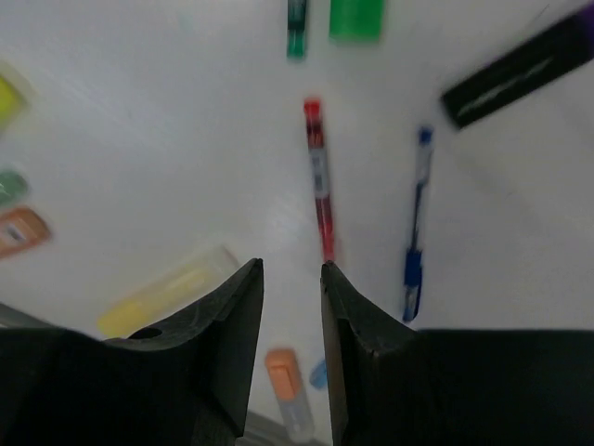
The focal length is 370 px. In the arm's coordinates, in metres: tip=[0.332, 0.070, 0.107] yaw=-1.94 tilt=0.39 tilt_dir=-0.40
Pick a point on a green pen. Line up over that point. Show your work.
Green pen: at (295, 48)
Going straight down, the gripper lands at: (295, 179)
Error right in the image ≈ 0.001 m
Error up in the image ≈ 0.078 m
Image right, in the arm's axes = (cos(yaw), sin(yaw)) = (cos(-1.94), sin(-1.94)) = (-0.361, -0.933)
Image up, in the arm's axes = (-sin(yaw), cos(yaw)) = (0.933, -0.361)
Move = error right × image right + error up × image up = 0.001 × (-0.361, -0.933) + 0.078 × (0.933, -0.361) = (0.072, -0.029) m
Goal = tip + move = (0.332, 0.070) + (0.072, -0.029) = (0.404, 0.041) m
Distance to move = √(0.072² + (-0.029)²) = 0.078 m
Already lined up (within 0.02 m)? 0.078 ≥ 0.02, so no
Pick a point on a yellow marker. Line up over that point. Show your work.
Yellow marker: at (190, 282)
Going straight down, the gripper lands at: (295, 179)
Error right in the image ≈ -0.075 m
Error up in the image ≈ -0.074 m
Image right, in the arm's axes = (cos(yaw), sin(yaw)) = (cos(-1.94), sin(-1.94)) = (-0.361, -0.933)
Image up, in the arm's axes = (-sin(yaw), cos(yaw)) = (0.933, -0.361)
Move = error right × image right + error up × image up = -0.075 × (-0.361, -0.933) + (-0.074) × (0.933, -0.361) = (-0.042, 0.097) m
Goal = tip + move = (0.332, 0.070) + (-0.042, 0.097) = (0.290, 0.167) m
Distance to move = √((-0.042)² + 0.097²) = 0.106 m
Already lined up (within 0.02 m)? 0.106 ≥ 0.02, so no
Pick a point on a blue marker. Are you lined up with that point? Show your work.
Blue marker: at (413, 269)
Going straight down, the gripper lands at: (295, 179)
Error right in the image ≈ 0.084 m
Error up in the image ≈ -0.066 m
Image right, in the arm's axes = (cos(yaw), sin(yaw)) = (cos(-1.94), sin(-1.94)) = (-0.361, -0.933)
Image up, in the arm's axes = (-sin(yaw), cos(yaw)) = (0.933, -0.361)
Move = error right × image right + error up × image up = 0.084 × (-0.361, -0.933) + (-0.066) × (0.933, -0.361) = (-0.092, -0.055) m
Goal = tip + move = (0.332, 0.070) + (-0.092, -0.055) = (0.240, 0.015) m
Distance to move = √((-0.092)² + (-0.055)²) = 0.107 m
Lined up (within 0.02 m)? 0.107 ≥ 0.02, so no
